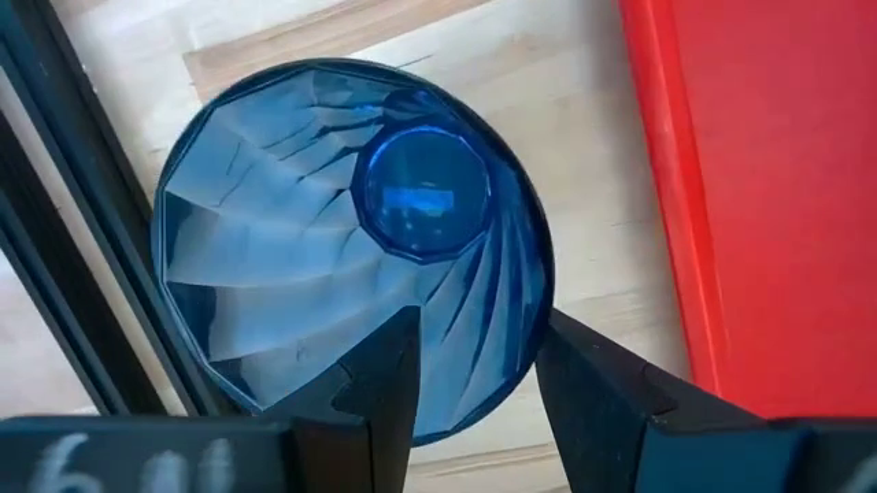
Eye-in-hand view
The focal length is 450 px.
Does the extended centerline of the gripper come within 3 cm of the small faceted tumbler? True or false?
=> False
